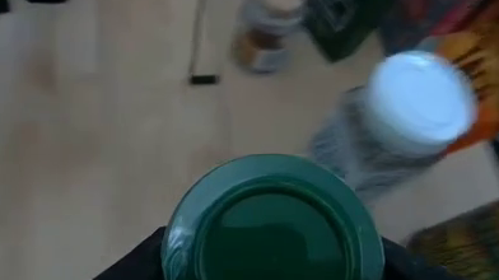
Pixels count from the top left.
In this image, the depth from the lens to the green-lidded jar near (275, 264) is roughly 3.1 inches.
